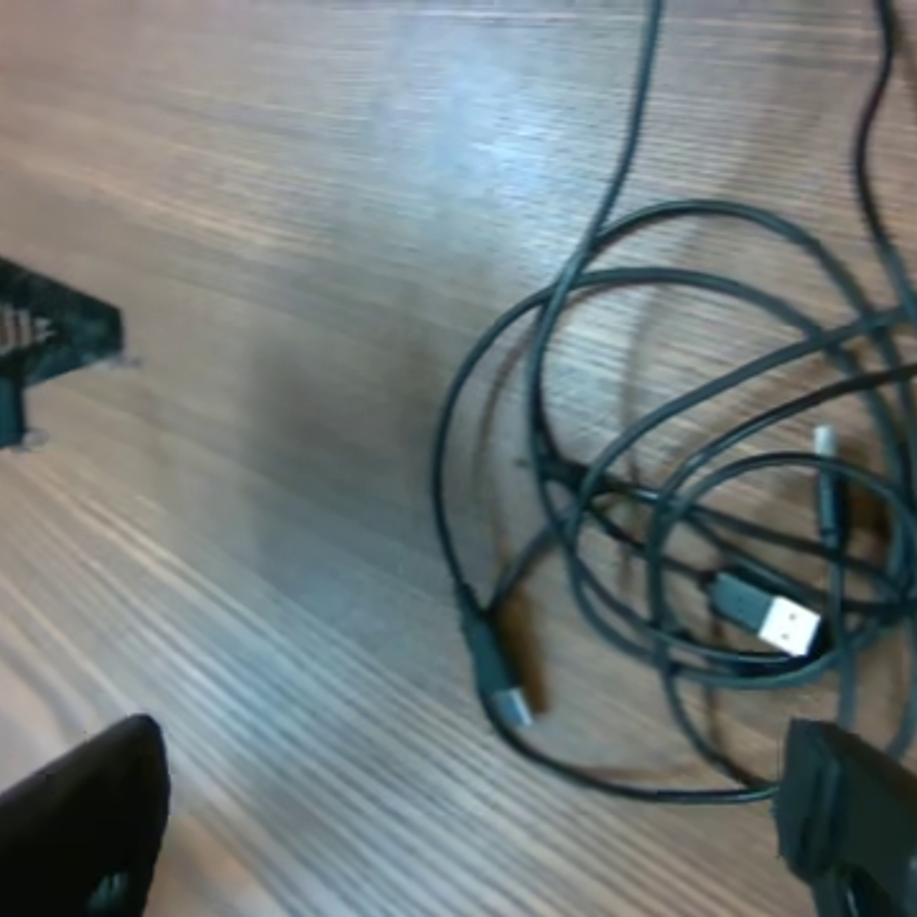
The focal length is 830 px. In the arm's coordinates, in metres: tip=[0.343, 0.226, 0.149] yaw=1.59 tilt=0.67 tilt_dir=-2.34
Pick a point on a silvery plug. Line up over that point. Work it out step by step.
Silvery plug: at (790, 620)
Where the gripper would land: (758, 599)
Offset right in the image ≈ 0.009 m
Offset up in the image ≈ -0.004 m
Image right, in the arm's axes = (cos(yaw), sin(yaw)) = (cos(1.59), sin(1.59)) = (-0.019, 1.000)
Image up, in the arm's axes = (-sin(yaw), cos(yaw)) = (-1.000, -0.019)
Move = offset right × image right + offset up × image up = 0.009 × (-0.019, 1.000) + (-0.004) × (-1.000, -0.019) = (0.004, 0.009) m
Target = tip + move = (0.343, 0.226) + (0.004, 0.009) = (0.347, 0.235) m
Length of the move = √(0.004² + 0.009²) = 0.010 m
Already lined up (within 0.02 m)? 0.010 < 0.02, so yes
